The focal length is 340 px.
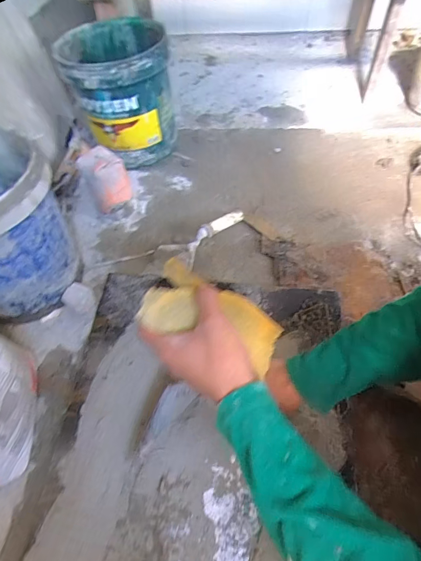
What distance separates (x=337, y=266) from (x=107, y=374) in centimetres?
58.5

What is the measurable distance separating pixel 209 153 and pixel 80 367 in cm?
77.5

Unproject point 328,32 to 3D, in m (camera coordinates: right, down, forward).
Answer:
(0.590, -1.240, 1.696)

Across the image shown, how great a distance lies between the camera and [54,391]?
2.233ft

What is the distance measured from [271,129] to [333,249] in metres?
0.574

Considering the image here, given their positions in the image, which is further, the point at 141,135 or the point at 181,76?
the point at 181,76

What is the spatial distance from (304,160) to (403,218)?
0.358m

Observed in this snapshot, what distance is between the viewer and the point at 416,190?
1.011 m

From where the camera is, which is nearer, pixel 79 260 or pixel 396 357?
pixel 396 357

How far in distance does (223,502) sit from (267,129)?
1.132 meters

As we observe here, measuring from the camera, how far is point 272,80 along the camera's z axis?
4.644 ft

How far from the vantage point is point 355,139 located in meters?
1.148

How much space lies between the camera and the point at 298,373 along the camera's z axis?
1.453 feet

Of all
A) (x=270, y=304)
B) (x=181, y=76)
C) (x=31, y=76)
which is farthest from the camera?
(x=181, y=76)

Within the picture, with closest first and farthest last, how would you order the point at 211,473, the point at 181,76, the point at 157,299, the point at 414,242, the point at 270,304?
1. the point at 157,299
2. the point at 211,473
3. the point at 270,304
4. the point at 414,242
5. the point at 181,76

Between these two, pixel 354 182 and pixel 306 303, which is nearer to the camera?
pixel 306 303

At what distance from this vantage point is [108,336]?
737mm

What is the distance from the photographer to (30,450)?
61.8 centimetres

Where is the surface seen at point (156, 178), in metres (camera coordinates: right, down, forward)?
(-0.166, -0.310, 1.031)

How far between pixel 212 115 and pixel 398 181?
68.8 cm

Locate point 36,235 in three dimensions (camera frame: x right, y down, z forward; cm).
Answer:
(-32.6, -8.5, 63.4)

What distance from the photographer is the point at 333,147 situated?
1133 millimetres

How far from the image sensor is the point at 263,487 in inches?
9.60
